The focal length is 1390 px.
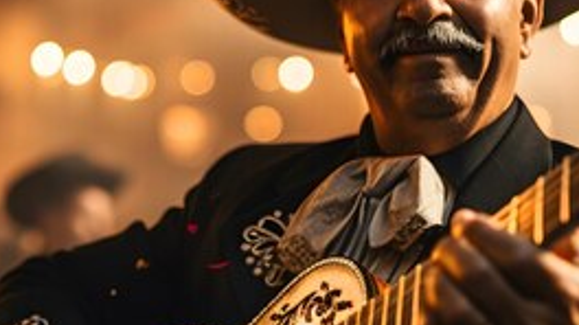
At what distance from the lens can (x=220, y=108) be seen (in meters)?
4.42

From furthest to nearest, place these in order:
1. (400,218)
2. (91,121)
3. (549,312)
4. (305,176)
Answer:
(91,121) → (305,176) → (400,218) → (549,312)

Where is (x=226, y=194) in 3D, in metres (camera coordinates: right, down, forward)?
(-0.09, 0.05, 1.97)

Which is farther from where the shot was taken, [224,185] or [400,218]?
[224,185]

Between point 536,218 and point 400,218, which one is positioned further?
point 400,218

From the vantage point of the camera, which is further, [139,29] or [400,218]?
[139,29]

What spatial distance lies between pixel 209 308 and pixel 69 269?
29 cm

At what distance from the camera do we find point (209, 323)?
1.81 m

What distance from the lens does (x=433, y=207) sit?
61.5 inches

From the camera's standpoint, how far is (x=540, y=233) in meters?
1.18

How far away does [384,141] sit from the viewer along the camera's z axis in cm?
183

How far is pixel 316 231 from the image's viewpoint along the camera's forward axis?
5.55 feet

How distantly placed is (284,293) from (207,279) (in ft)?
1.07

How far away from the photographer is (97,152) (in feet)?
14.4

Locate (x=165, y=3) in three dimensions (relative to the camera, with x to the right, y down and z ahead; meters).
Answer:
(-0.40, -0.51, 4.52)

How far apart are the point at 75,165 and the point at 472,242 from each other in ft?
10.8

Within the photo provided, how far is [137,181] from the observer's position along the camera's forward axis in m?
4.35

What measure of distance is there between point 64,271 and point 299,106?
228cm

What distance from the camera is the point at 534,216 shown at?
121cm

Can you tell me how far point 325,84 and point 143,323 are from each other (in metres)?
2.31

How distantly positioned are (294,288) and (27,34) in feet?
10.4

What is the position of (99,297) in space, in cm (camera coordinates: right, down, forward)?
(-27, 19, 198)

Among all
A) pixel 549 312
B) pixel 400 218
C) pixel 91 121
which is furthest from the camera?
pixel 91 121
